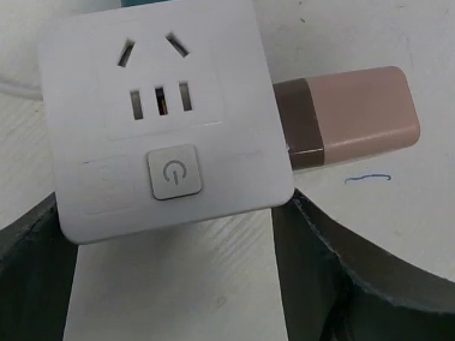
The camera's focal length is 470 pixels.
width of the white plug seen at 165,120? approx. 5.9 cm
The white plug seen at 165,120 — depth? approx. 12.0 cm
